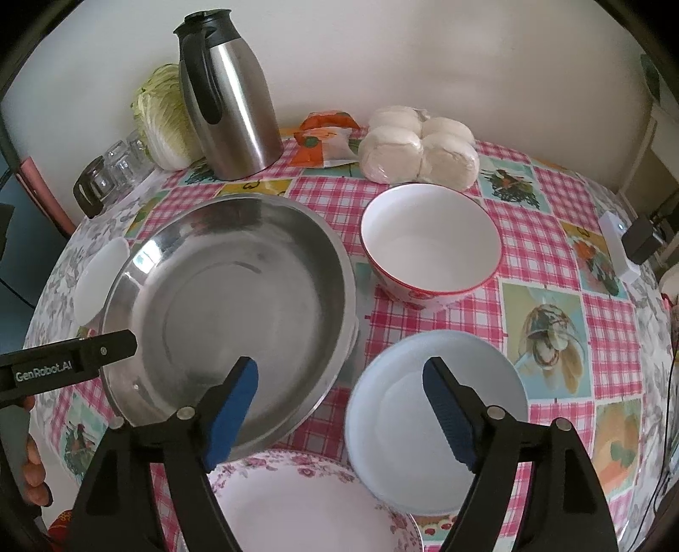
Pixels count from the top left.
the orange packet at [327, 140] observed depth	30.2 cm
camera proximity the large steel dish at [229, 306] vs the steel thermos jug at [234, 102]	the large steel dish
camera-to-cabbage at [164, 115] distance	27.2 cm
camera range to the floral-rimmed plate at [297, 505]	14.3 cm
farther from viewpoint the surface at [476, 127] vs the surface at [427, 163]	the surface at [476, 127]
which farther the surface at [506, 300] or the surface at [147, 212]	the surface at [147, 212]
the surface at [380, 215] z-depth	21.1 cm
